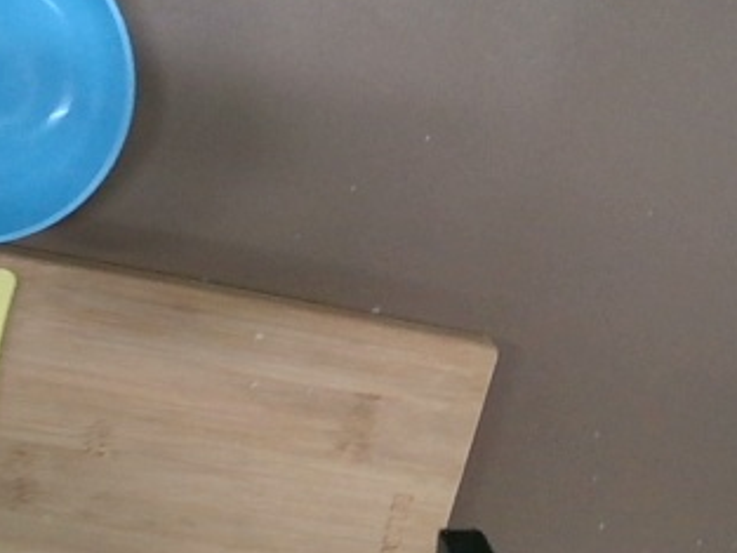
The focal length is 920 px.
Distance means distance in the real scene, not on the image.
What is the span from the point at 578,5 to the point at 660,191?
9.9 centimetres

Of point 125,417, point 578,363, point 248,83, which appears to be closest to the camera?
point 248,83

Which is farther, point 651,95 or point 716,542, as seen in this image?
point 716,542

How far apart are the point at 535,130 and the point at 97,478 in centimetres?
26.6

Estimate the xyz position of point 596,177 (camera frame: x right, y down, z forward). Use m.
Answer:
(0.106, -0.047, 0.449)

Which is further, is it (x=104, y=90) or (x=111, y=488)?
(x=111, y=488)

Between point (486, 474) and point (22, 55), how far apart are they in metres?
0.308

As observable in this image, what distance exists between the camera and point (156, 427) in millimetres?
433

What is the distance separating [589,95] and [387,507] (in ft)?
0.726

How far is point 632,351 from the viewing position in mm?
483

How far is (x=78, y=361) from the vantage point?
41.5cm

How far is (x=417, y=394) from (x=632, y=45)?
19.0cm

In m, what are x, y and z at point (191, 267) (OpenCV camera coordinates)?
(-0.084, -0.004, 0.427)

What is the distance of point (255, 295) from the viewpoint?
0.429m

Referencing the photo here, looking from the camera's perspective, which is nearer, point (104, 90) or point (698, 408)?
point (104, 90)

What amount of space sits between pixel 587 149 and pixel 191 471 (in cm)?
24.3

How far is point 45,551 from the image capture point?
0.444 meters

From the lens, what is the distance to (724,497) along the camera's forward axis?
0.521 meters

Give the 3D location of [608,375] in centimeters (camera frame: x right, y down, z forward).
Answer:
(11.8, 4.8, 48.5)

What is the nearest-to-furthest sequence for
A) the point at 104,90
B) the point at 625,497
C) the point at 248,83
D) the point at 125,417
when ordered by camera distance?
the point at 104,90 → the point at 248,83 → the point at 125,417 → the point at 625,497

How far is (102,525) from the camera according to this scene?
1.460 feet

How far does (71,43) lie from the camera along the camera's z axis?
1.190ft

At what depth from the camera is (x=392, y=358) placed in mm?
444
